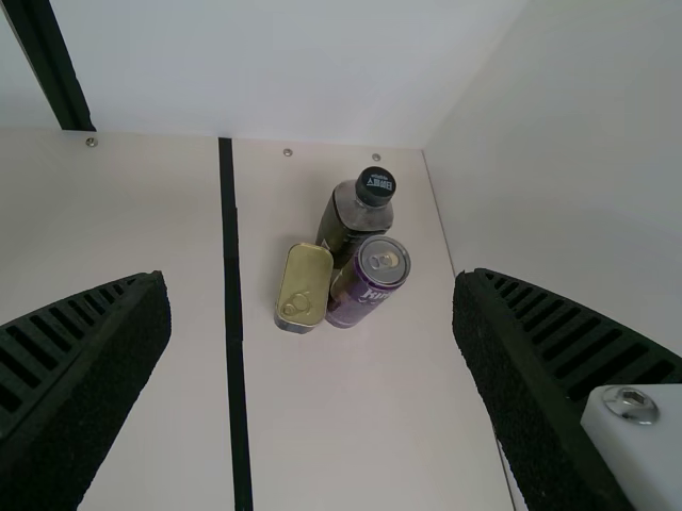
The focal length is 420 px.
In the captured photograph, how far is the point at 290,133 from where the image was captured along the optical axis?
61.0 centimetres

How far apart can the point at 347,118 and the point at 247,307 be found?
0.301 metres

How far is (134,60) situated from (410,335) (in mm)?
464

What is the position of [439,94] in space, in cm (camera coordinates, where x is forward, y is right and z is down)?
(58.3, 13.7, -22.5)

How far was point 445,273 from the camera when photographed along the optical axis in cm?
60.6

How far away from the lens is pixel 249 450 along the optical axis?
1.444 feet

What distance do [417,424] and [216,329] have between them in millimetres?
263

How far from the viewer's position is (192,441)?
0.429m

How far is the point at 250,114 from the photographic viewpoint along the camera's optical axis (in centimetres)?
56.4

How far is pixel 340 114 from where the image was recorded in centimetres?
59.1

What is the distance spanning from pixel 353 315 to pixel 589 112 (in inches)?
12.39

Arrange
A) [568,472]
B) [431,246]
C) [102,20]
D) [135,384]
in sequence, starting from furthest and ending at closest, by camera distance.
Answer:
[431,246]
[102,20]
[135,384]
[568,472]

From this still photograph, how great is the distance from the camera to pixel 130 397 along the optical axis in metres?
0.092

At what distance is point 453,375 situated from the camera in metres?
0.541

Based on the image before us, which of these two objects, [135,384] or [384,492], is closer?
[135,384]

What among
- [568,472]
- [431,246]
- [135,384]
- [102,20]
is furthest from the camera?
[431,246]

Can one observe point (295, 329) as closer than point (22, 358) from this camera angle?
No

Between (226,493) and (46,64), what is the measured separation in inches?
19.41

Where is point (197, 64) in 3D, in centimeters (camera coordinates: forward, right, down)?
(48.0, -16.7, -22.0)

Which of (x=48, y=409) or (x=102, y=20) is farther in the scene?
(x=102, y=20)

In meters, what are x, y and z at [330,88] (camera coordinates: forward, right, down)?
(0.546, -0.014, -0.217)

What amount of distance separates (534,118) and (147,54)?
43.5cm

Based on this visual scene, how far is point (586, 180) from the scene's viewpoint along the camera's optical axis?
15.81 inches
